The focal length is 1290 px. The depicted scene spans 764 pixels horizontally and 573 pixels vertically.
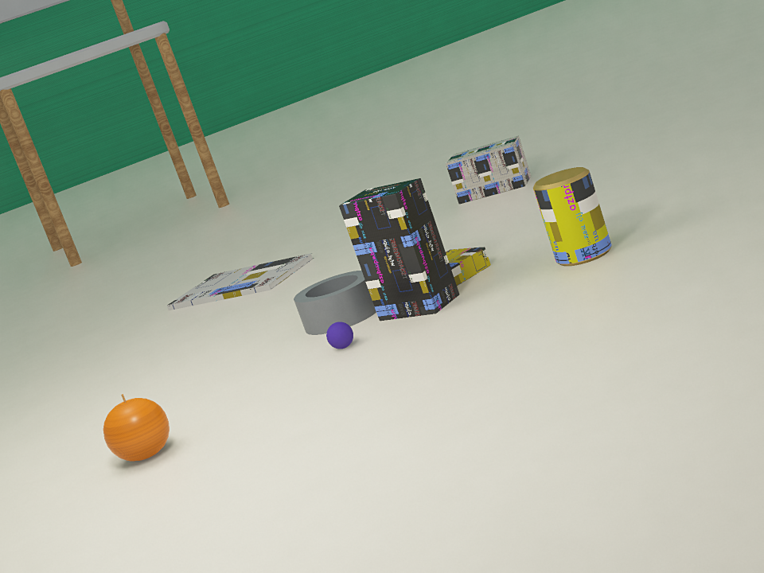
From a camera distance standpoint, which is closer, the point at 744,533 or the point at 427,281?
the point at 744,533

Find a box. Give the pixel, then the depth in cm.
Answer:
[489, 169], 219.5 cm

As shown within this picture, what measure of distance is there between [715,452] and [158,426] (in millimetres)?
674

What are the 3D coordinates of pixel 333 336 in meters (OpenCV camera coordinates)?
(-0.060, 0.062, 1.609)

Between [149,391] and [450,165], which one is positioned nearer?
[149,391]

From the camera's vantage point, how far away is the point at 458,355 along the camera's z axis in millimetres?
1448

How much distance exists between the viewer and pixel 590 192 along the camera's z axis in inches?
63.62

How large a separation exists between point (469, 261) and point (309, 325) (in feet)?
0.765

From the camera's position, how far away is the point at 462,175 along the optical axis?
221.0 centimetres

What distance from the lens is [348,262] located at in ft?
6.845

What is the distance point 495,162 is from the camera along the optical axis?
2188mm

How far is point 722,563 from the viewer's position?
0.852 m

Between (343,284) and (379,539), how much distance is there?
2.501 feet

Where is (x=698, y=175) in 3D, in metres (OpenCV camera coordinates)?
(0.458, -0.161, 1.864)

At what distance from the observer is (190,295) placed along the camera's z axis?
2203mm

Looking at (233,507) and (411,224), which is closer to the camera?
(233,507)

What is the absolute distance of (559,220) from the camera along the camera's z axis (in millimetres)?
1616

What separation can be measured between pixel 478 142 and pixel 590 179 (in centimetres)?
117.9
